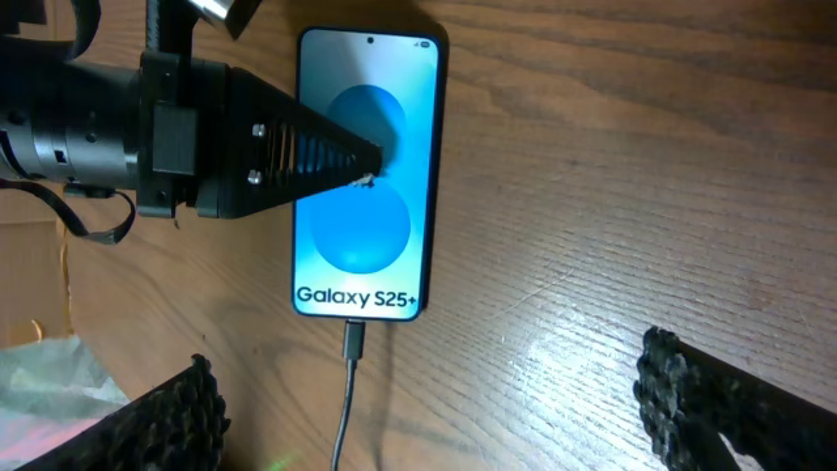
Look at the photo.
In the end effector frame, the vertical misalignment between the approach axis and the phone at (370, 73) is 2.1 in up.
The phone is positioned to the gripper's left.
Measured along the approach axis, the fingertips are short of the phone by 6.9 in.
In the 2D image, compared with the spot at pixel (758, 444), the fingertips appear higher.
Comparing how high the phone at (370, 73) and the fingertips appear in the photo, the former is higher.
